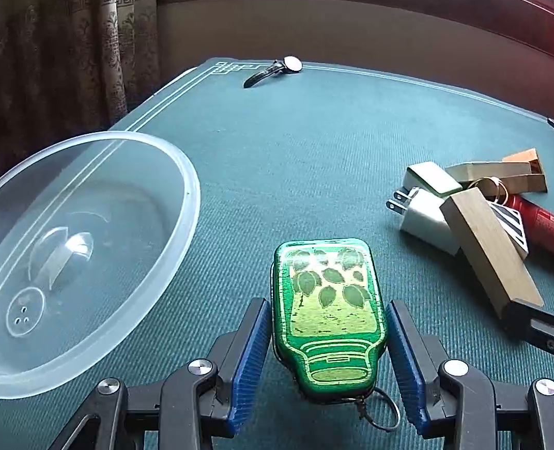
Prompt: Camera distance of the point at (93,160), in m?
Response: It's about 0.256 meters away.

Prompt: Judging by depth only, is the point at (537,394) nearer to the viewer than the point at (411,327)? Reply YES or NO.
Response: YES

Prompt: Tell me how far into the scene the point at (335,40) sits, measured from the camera. Measure in m.
Response: The camera is 0.620 meters from the point at (335,40).

Prompt: More than 0.1 meters between the camera and the point at (225,219)? Reply YES or NO.
Response: YES

Prompt: Check whether the point at (119,95) lies at a greater depth than the point at (105,235). Reply YES or NO.
Response: YES

